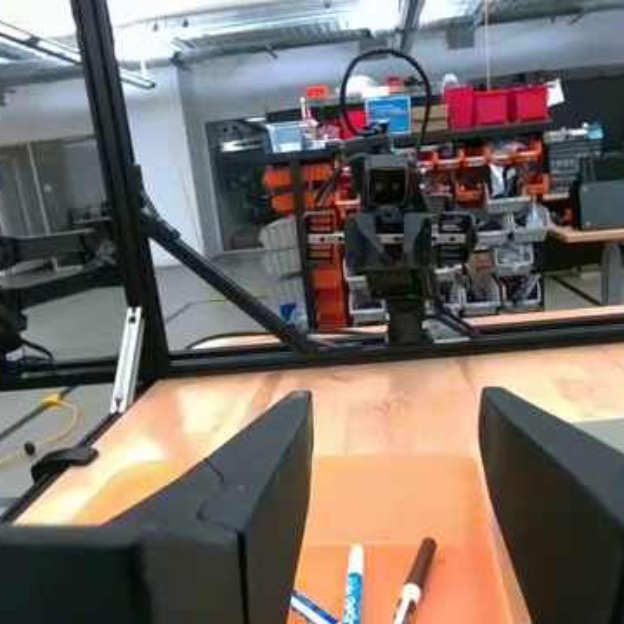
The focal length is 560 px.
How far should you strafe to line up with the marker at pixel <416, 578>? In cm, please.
right: 3.8 cm
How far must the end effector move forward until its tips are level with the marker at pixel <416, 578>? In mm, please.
170 mm
